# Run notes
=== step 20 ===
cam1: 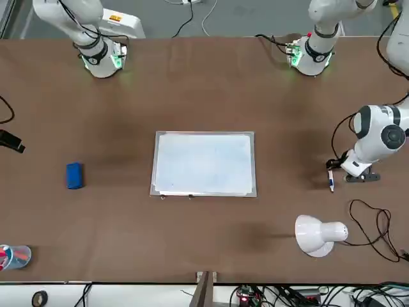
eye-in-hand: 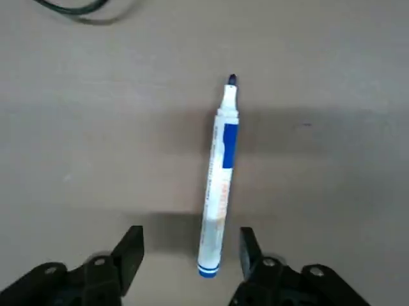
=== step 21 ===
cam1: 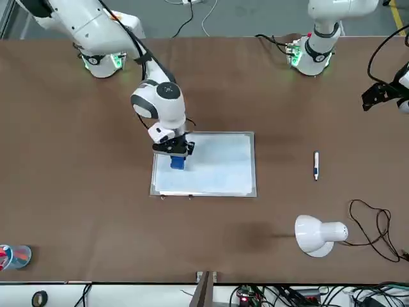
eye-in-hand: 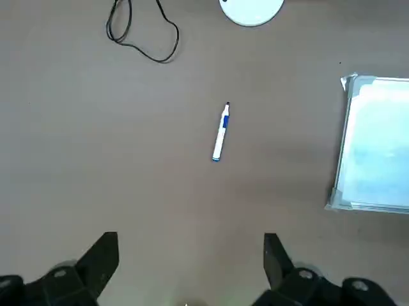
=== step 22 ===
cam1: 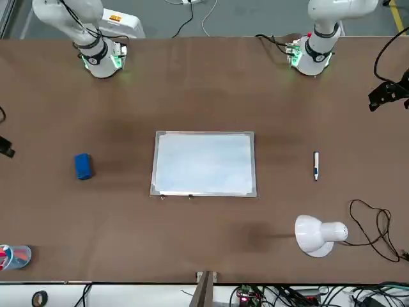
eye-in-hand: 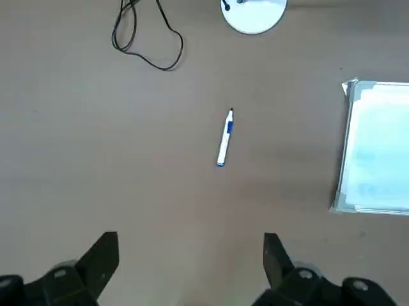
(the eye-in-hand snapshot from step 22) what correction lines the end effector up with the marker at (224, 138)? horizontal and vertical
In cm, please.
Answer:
right 4.5, then up 4.0
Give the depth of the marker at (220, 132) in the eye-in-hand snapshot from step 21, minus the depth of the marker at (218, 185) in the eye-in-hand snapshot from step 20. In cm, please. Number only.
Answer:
40.0
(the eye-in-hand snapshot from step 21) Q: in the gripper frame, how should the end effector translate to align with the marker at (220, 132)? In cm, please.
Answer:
right 3.4, then up 5.4
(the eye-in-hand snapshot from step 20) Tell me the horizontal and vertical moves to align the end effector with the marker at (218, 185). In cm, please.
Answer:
right 1.6, then up 3.1
